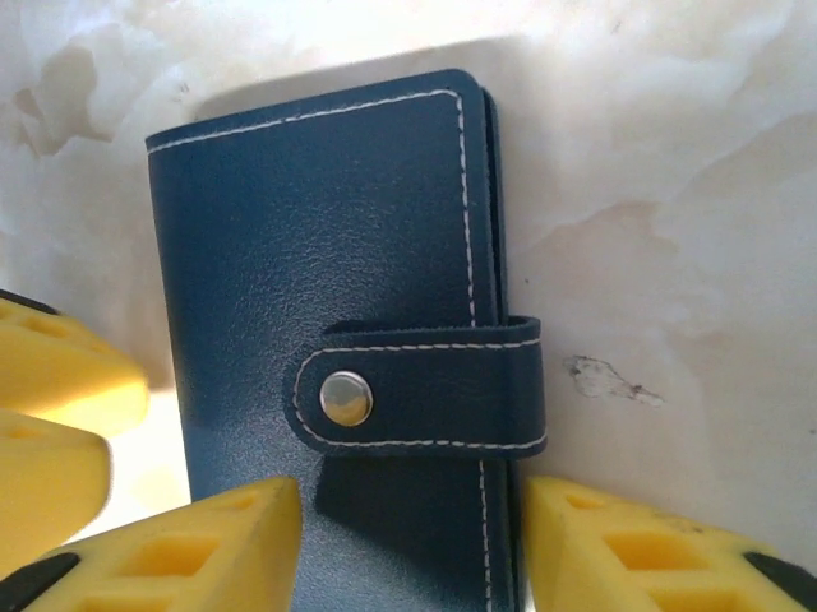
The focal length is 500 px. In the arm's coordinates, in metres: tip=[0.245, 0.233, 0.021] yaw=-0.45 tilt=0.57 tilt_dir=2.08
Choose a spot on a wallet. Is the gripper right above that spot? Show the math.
Wallet: at (352, 357)
Where the gripper would land: (412, 500)
Gap right in the image ≈ -0.005 m
Gap up in the image ≈ 0.030 m
Image right, in the arm's axes = (cos(yaw), sin(yaw)) = (cos(-0.45), sin(-0.45)) = (0.900, -0.435)
Image up, in the arm's axes = (-sin(yaw), cos(yaw)) = (0.435, 0.900)
Move = gap right · image right + gap up · image up = -0.005 · (0.900, -0.435) + 0.030 · (0.435, 0.900) = (0.009, 0.029) m
Target = tip + move = (0.245, 0.233) + (0.009, 0.029) = (0.254, 0.262) m
Length of the move = √(0.009² + 0.029²) = 0.030 m
Lined up (within 0.02 m)? 0.030 ≥ 0.02, so no
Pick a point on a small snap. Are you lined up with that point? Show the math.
Small snap: at (347, 400)
Where the gripper would land: (412, 500)
Gap right in the image ≈ -0.007 m
Gap up in the image ≈ 0.022 m
Image right, in the arm's axes = (cos(yaw), sin(yaw)) = (cos(-0.45), sin(-0.45)) = (0.900, -0.435)
Image up, in the arm's axes = (-sin(yaw), cos(yaw)) = (0.435, 0.900)
Move = gap right · image right + gap up · image up = -0.007 · (0.900, -0.435) + 0.022 · (0.435, 0.900) = (0.003, 0.023) m
Target = tip + move = (0.245, 0.233) + (0.003, 0.023) = (0.248, 0.256) m
Length of the move = √(0.003² + 0.023²) = 0.023 m
Lined up (within 0.02 m)? 0.023 ≥ 0.02, so no
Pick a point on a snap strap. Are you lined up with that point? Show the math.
Snap strap: at (457, 392)
Where the gripper would land: (412, 500)
Gap right in the image ≈ 0.012 m
Gap up in the image ≈ 0.024 m
Image right, in the arm's axes = (cos(yaw), sin(yaw)) = (cos(-0.45), sin(-0.45)) = (0.900, -0.435)
Image up, in the arm's axes = (-sin(yaw), cos(yaw)) = (0.435, 0.900)
Move = gap right · image right + gap up · image up = 0.012 · (0.900, -0.435) + 0.024 · (0.435, 0.900) = (0.021, 0.016) m
Target = tip + move = (0.245, 0.233) + (0.021, 0.016) = (0.266, 0.249) m
Length of the move = √(0.021² + 0.016²) = 0.026 m
Lined up (within 0.02 m)? 0.026 ≥ 0.02, so no
